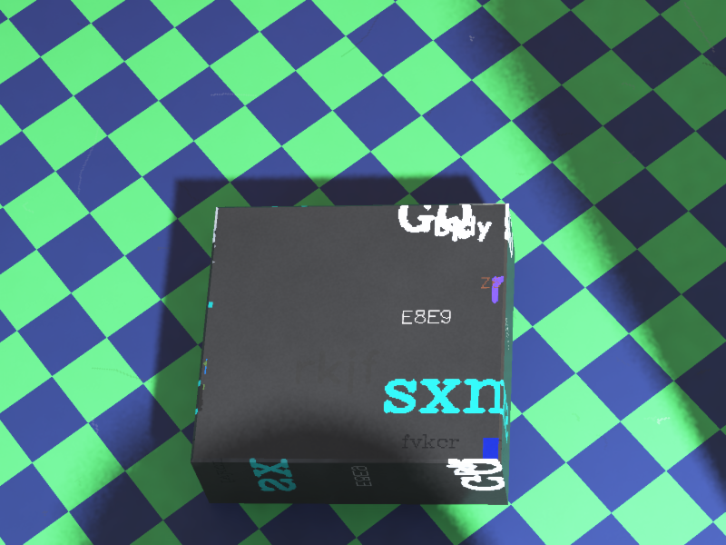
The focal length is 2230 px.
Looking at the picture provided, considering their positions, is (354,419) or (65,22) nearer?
(354,419)

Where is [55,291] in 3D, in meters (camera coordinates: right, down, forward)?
(-0.090, 0.005, 0.651)

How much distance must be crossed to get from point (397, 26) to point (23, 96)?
0.117m

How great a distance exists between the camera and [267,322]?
604mm

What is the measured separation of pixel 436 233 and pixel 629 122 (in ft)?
0.263

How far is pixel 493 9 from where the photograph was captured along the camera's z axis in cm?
68.0

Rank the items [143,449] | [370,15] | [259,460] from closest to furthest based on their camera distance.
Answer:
[259,460]
[143,449]
[370,15]

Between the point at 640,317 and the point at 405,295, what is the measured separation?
7.0 cm

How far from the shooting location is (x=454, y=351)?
593mm

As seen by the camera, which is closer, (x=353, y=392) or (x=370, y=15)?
(x=353, y=392)

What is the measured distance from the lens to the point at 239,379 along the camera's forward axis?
596 mm

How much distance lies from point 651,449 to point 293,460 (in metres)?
0.098

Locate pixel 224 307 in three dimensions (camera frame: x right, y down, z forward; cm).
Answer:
(-3.8, 1.0, 60.7)

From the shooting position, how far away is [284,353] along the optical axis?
598 mm

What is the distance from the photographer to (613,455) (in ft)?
1.984

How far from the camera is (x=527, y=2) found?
2.229 feet

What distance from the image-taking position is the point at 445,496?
1.962 feet
